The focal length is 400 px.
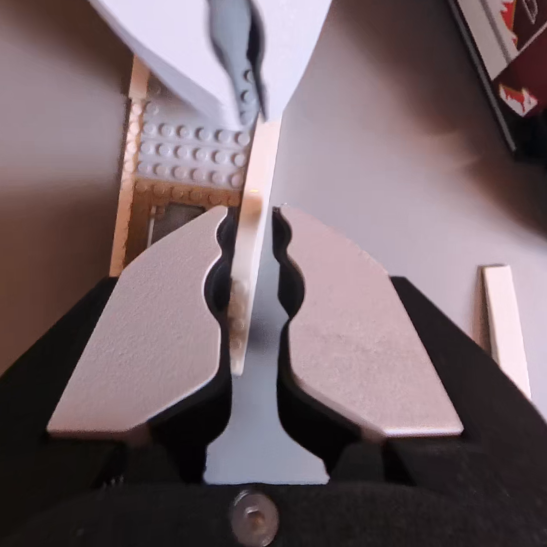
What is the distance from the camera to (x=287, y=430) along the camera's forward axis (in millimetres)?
80

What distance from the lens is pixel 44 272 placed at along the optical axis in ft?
0.59

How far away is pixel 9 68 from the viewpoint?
0.17 m

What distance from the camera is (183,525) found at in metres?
0.05

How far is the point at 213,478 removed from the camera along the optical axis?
0.585 feet

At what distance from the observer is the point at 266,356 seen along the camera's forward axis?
168mm

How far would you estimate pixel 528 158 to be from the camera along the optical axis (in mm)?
135

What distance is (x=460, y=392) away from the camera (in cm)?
7.3

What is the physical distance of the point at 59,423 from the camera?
0.07m
